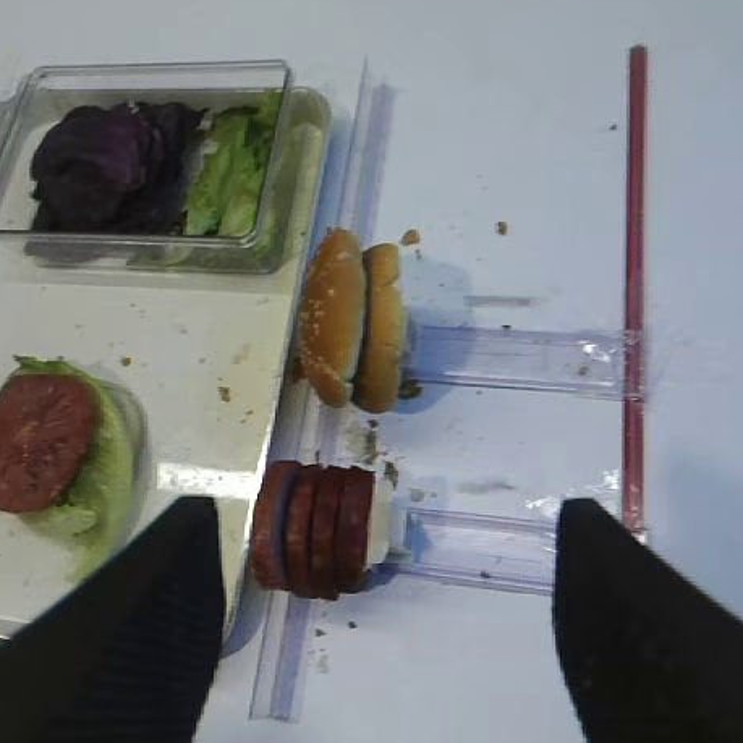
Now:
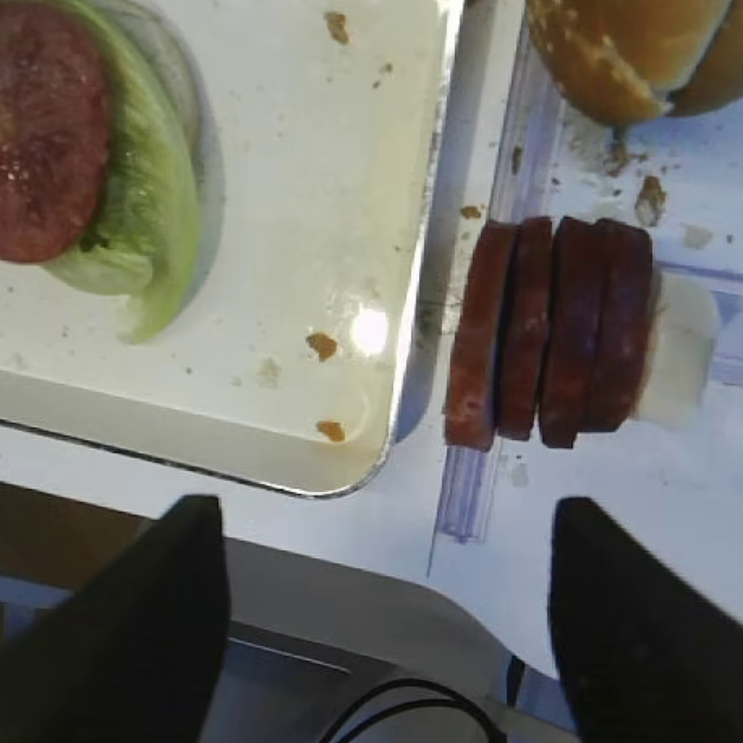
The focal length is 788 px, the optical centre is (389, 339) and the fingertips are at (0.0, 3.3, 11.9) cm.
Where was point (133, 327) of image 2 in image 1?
[75, 569]
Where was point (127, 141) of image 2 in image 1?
[97, 446]
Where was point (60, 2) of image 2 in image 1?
[76, 376]
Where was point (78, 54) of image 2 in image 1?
[80, 400]
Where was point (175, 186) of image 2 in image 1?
[120, 471]
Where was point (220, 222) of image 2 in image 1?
[143, 501]
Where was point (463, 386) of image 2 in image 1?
[261, 524]
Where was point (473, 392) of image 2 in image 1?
[266, 528]
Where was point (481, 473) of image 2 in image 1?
[297, 665]
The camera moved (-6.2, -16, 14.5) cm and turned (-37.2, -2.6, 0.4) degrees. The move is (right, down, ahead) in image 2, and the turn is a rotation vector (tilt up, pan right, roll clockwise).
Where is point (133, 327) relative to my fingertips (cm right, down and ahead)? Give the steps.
In image 1: (75, 569)
Lens distortion: small
Corrected for the turn = (75, 569) rotated by (37.2, 2.6, -0.4) degrees = (109, 40)
Parallax in y = 40 - 327 = -287 px
Pixels from centre = 40 - 339 = -299 px
Depth = (focal length * move down - pixels from centre * move ahead) / parallax = (788 * (-16) - (-299) * 14.5) / (-287) = (-12608 - (-4335.5)) / (-287) = -8272.5 / (-287) = 28.8 cm
Right of the camera = (x - centre x) * depth / focal length = (133 - 389) * 28.8 / 788 = -9.4 cm
Down from the camera = (y - centre y) * depth / focal length = (327 - 339) * 28.8 / 788 = -0.4 cm
From the fingertips = (right, down, depth) - fingertips = (-9.4, -0.4, 28.8) - (0.0, 3.3, 11.9) = (-9.4, -3.7, 16.9) cm
Is that point where the fingertips would close? no
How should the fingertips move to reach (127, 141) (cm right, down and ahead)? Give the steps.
In image 1: (97, 446)
Lens distortion: small
Corrected for the turn = (97, 446) rotated by (37.2, 2.6, -0.4) degrees = (101, -101)
Parallax in y = -101 - 141 = -242 px
Pixels from centre = -101 - 339 = -440 px
Depth = (focal length * move down - pixels from centre * move ahead) / parallax = (788 * (-16) - (-440) * 14.5) / (-242) = (-12608 - (-6380)) / (-242) = -6228 / (-242) = 25.7 cm
Right of the camera = (x - centre x) * depth / focal length = (127 - 389) * 25.7 / 788 = -8.5 cm
Down from the camera = (y - centre y) * depth / focal length = (141 - 339) * 25.7 / 788 = -6.5 cm
From the fingertips = (right, down, depth) - fingertips = (-8.5, -6.5, 25.7) - (0.0, 3.3, 11.9) = (-8.5, -9.8, 13.8) cm
Is that point where the fingertips would close? no
